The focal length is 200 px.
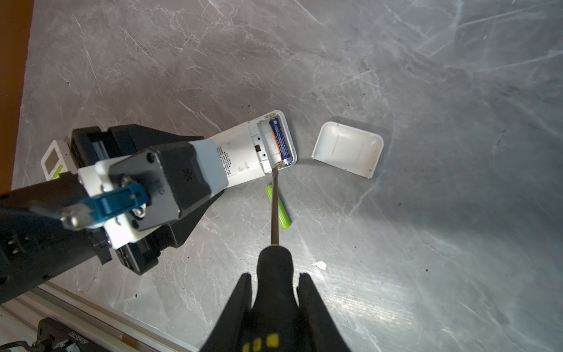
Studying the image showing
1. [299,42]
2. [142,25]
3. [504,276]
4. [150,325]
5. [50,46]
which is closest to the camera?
[504,276]

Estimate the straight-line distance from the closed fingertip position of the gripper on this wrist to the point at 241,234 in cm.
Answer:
13.2

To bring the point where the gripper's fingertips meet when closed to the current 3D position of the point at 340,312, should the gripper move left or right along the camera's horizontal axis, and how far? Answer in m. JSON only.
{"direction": "right", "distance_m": 0.061}

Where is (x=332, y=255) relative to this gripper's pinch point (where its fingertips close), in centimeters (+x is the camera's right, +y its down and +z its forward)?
(5.5, 2.5, 9.2)

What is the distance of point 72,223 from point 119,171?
2.5 cm

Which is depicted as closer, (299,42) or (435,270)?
(435,270)

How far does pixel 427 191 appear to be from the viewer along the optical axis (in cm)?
16.3

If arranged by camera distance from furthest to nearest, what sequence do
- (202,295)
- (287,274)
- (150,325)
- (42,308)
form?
(42,308) > (150,325) > (202,295) > (287,274)

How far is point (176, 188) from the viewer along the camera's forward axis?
0.084 meters

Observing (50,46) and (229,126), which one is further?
(50,46)

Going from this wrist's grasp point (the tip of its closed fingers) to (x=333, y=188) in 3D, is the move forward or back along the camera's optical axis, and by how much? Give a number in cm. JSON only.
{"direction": "forward", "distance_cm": 9.5}

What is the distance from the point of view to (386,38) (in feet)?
0.593

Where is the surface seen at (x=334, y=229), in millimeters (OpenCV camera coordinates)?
(56, 52, 187)

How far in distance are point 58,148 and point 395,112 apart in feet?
1.615

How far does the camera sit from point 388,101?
17.7 centimetres

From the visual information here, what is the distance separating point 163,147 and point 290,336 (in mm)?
83

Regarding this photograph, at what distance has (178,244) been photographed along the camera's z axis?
161mm

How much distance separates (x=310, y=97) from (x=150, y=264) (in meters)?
0.194

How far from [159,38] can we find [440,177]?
37.1 centimetres

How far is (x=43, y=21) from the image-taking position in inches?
15.92

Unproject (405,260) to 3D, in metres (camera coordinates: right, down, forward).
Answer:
(0.110, 0.071, 0.166)

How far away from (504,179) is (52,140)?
24.72 inches

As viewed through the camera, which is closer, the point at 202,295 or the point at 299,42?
the point at 299,42

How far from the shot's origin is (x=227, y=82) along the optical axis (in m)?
0.238

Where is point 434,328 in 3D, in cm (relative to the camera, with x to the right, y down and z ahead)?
(12.7, 11.8, 15.7)

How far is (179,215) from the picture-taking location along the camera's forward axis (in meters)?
0.084

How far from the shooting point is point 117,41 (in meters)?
0.316
